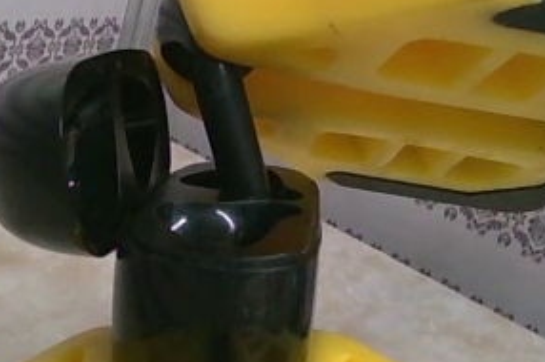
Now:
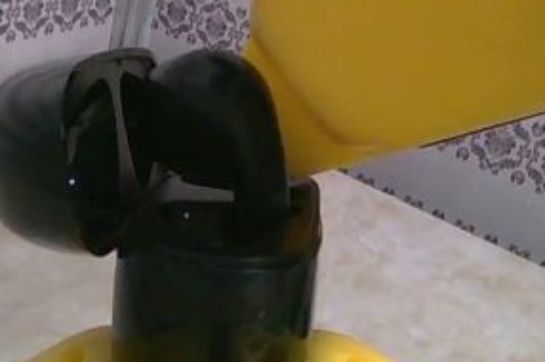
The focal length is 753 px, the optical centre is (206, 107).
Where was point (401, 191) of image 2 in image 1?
[388, 247]
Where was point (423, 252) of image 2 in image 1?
[409, 307]
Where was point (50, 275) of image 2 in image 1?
[37, 304]
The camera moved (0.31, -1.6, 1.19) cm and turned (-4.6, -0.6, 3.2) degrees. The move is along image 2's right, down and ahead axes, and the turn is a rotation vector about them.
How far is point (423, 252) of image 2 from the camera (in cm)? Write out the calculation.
Same point in image 1: (409, 307)
Lens distortion: small
Without the rotation = (409, 307) rotated by (4.6, 0.6, -3.2) degrees = (423, 232)
Parallax in y = 232 - 252 = -20 px
Pixels from centre = 232 - 107 = 125 px
Depth = (focal length · move down - pixels from centre · move ahead) / parallax = (753 · (-1.6) - 125 · 1.19) / (-20) = (-1204.8 - 148.75) / (-20) = -1353.55 / (-20) = 67.7 cm
